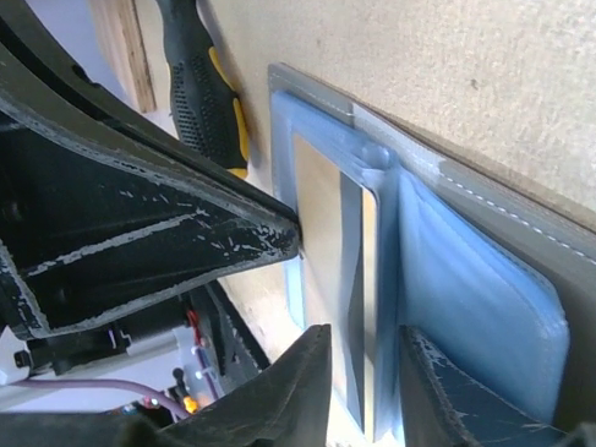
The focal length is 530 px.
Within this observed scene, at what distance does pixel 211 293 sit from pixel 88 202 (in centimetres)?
30.0

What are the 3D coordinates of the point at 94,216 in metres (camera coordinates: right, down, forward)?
(-0.059, -0.002, 0.165)

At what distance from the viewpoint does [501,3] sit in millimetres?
90

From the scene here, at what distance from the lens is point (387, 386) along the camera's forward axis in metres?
0.155

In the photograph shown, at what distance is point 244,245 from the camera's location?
17.7cm

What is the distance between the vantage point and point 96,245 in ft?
0.541

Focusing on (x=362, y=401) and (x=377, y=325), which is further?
(x=362, y=401)

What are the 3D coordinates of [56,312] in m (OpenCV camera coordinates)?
(-0.071, 0.027, 0.167)

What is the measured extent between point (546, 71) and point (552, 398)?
59mm

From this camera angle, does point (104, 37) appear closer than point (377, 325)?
No

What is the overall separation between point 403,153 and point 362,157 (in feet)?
0.038

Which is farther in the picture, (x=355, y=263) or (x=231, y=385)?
(x=231, y=385)

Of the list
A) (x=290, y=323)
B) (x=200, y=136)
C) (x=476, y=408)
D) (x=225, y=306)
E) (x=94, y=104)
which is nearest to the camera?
(x=476, y=408)

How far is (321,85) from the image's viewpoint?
0.161 metres

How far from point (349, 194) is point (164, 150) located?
60 mm

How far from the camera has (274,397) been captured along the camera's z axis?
0.088 m

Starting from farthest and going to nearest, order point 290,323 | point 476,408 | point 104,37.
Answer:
1. point 104,37
2. point 290,323
3. point 476,408

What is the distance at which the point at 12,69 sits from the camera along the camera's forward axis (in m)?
0.140

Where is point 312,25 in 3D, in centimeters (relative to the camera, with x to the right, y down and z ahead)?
(0.5, -5.8, 16.0)

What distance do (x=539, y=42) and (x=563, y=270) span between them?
0.128 feet

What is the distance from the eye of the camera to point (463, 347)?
0.377 ft

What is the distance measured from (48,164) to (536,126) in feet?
0.416

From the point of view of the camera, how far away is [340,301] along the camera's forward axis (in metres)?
0.163
